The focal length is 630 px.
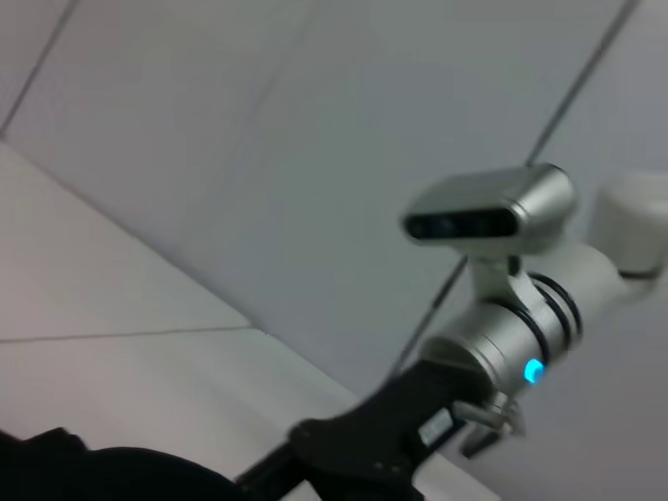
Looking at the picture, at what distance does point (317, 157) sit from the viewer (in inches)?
34.25

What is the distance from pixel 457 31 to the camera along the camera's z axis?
31.93 inches

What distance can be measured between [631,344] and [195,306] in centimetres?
52.7

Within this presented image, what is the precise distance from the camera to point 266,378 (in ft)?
2.33

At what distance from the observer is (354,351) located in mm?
850

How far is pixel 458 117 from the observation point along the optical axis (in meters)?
0.81

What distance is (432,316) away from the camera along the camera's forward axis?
2.705ft

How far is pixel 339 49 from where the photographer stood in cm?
86.0

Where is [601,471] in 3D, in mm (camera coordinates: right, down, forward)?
(325, 257, 761)

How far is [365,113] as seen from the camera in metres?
0.85

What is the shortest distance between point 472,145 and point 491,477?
1.365ft

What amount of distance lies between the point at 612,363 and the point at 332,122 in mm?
464

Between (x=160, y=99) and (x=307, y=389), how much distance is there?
48.5 centimetres

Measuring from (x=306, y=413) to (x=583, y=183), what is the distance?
42.8 centimetres

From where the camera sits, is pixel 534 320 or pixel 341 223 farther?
pixel 341 223

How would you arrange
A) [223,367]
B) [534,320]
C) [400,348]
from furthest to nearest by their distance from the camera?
[400,348], [223,367], [534,320]

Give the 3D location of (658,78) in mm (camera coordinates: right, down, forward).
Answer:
(381, -202, 739)

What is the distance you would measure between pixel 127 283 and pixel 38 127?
0.41 meters

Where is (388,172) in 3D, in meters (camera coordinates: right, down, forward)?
(0.082, -0.108, 0.841)

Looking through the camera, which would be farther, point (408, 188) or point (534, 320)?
point (408, 188)

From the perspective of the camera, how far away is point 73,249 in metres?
0.74

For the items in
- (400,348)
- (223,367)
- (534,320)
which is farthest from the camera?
(400,348)

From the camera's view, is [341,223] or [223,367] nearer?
[223,367]
